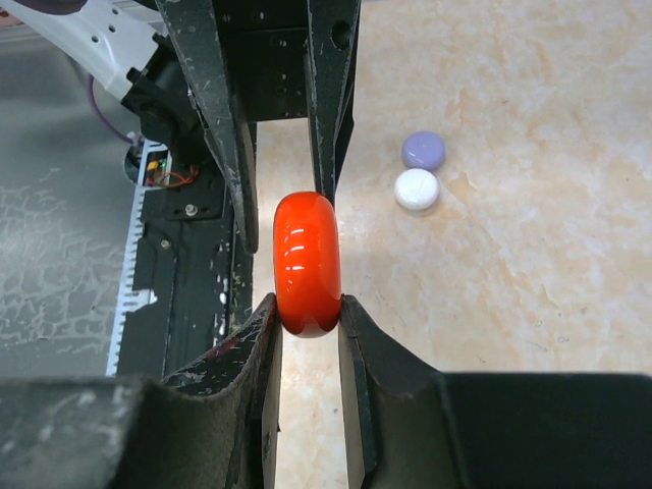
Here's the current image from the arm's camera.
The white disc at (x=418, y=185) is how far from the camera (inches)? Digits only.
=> 17.2
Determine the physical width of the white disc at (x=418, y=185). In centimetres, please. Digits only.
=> 4.7
